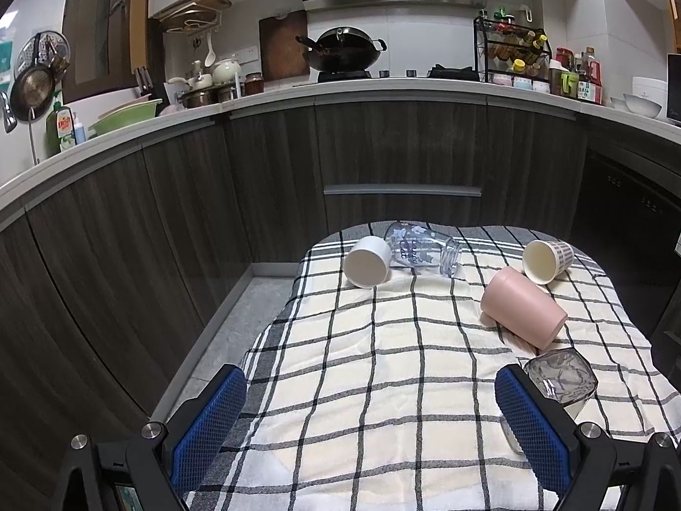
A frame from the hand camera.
[request] Tell which is farther away: the checked white cloth or the pink cup at (511, 299).
[reply] the pink cup
[request] How far does the white cup at (367, 263) lie from the point of view of this shot, in millimetres?
[reply] 449 mm
[request] For a two-finger grasp, how wide is the white cup at (367, 263), in millimetres?
[reply] 68 mm
[request] Distance between the checked white cloth at (367, 445) and the pink cup at (511, 299) please
Answer in millimetres.
[reply] 243 mm
[request] Distance between the paper cup at (544, 259) and the white cup at (367, 263) please
Answer in millimetres.
[reply] 293 mm
